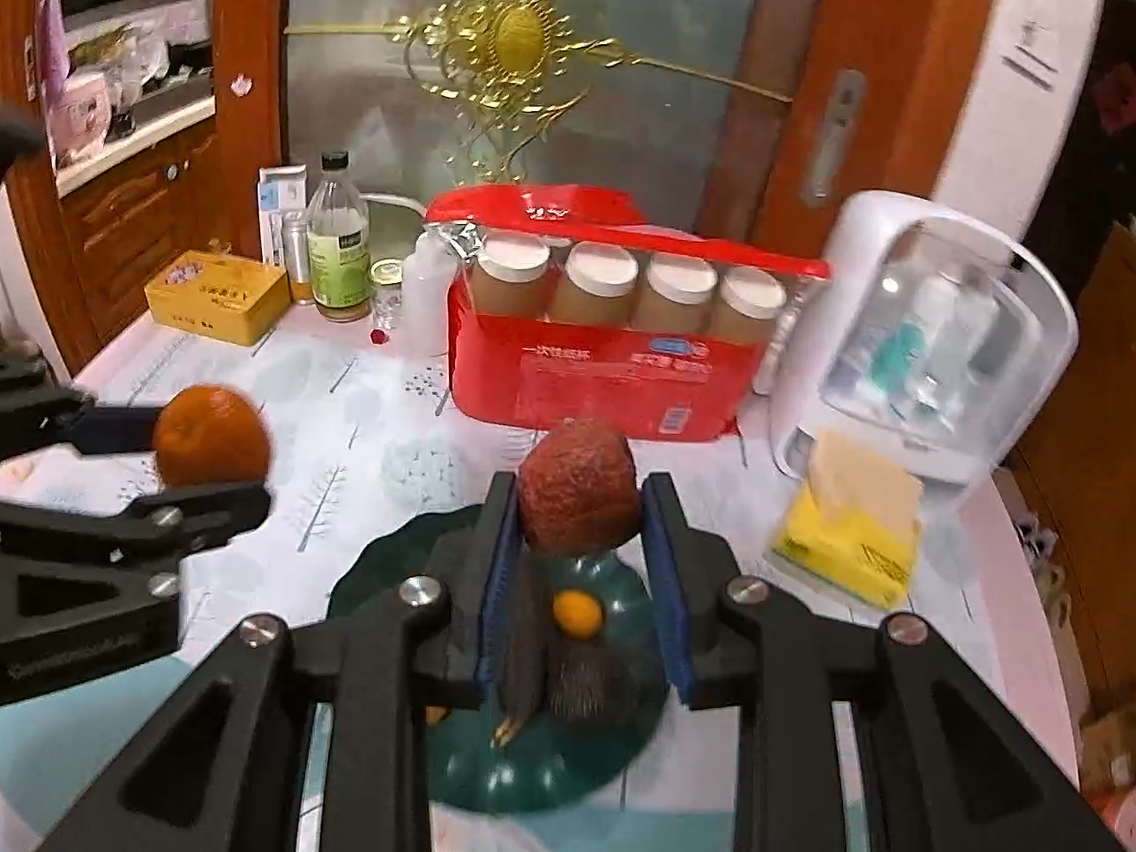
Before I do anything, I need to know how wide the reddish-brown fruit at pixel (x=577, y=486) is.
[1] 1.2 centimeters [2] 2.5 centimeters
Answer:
[2]
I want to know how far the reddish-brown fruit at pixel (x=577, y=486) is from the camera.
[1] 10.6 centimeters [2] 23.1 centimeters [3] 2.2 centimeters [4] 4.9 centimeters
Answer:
[1]
